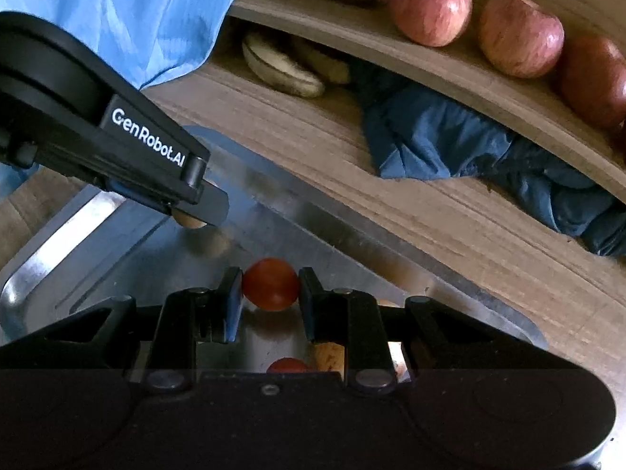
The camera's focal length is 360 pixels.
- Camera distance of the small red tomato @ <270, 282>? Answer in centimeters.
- roughly 13.1 centimeters
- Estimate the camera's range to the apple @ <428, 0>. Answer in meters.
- roughly 0.187 meters
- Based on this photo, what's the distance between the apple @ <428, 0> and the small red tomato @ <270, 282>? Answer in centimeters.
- roughly 19.3 centimeters
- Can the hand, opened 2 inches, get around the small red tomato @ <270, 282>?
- yes
